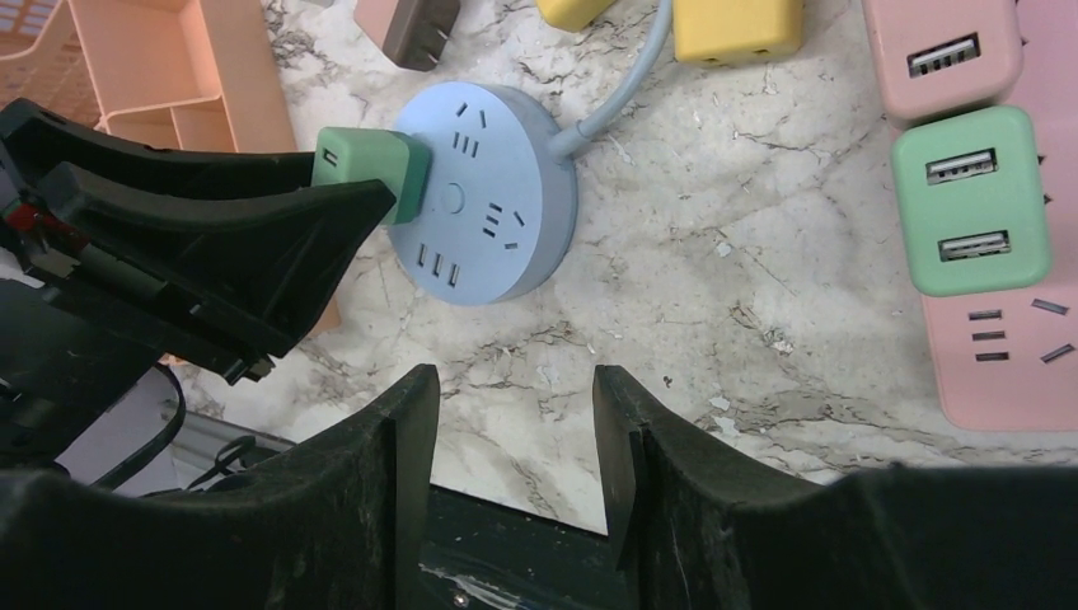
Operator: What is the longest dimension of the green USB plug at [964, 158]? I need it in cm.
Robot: It comes to about 3.9cm.
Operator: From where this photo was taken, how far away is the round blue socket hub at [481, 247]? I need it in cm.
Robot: It's 26.6cm away.
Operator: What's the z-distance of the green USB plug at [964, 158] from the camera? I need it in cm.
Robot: 12.0cm or so.
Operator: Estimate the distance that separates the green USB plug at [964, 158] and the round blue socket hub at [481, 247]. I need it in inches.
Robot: They're about 7.5in apart.
